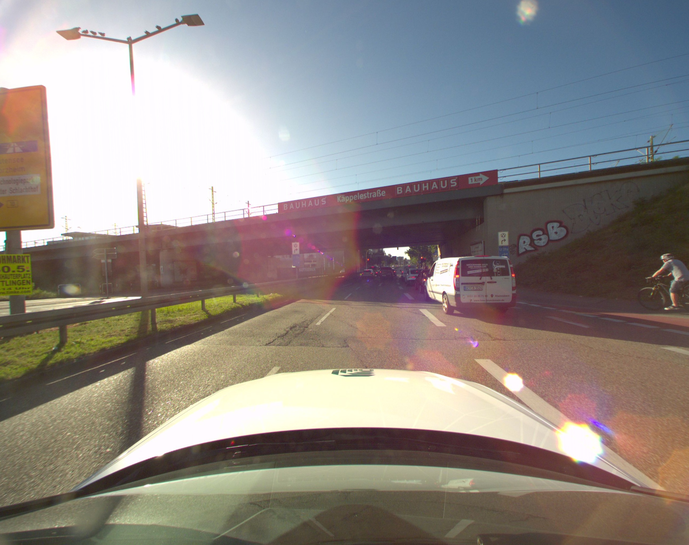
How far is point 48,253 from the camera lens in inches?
1682

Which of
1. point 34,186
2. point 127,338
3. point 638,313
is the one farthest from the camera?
point 638,313

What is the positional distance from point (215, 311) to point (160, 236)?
31005mm

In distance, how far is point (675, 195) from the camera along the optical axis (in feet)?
41.7

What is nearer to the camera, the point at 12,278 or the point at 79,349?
the point at 79,349

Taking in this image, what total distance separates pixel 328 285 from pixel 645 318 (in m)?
19.1

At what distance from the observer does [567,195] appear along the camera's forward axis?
16369 millimetres

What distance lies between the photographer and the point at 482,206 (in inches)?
781

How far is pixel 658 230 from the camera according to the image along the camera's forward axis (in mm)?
11332

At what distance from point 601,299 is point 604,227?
29.2 ft

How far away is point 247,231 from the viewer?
28.0 m

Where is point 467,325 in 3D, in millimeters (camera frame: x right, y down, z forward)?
(2979, 1361, 6518)

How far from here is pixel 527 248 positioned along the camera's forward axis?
17.3m

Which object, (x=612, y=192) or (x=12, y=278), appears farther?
(x=12, y=278)

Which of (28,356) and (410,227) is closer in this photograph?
(28,356)

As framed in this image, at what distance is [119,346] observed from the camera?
477cm

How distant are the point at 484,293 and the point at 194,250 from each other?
128 feet

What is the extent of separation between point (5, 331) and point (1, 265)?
7028cm

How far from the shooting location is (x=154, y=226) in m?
30.1

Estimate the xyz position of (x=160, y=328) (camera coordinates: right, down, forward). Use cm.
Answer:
(-435, 131, 595)

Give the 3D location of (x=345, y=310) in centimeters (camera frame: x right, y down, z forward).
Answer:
(-13, 135, 895)

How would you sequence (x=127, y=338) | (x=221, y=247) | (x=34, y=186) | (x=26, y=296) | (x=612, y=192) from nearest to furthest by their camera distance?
1. (x=127, y=338)
2. (x=34, y=186)
3. (x=612, y=192)
4. (x=26, y=296)
5. (x=221, y=247)

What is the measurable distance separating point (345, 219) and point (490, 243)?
1204 centimetres
